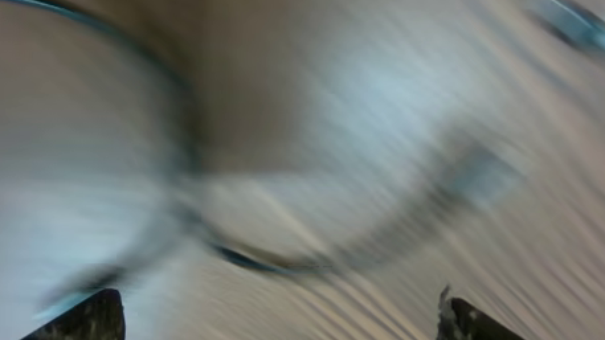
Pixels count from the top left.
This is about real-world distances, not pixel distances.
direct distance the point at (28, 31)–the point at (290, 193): 116 millimetres
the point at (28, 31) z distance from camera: 150 millimetres
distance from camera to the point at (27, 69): 155 millimetres
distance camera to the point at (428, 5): 161 millimetres
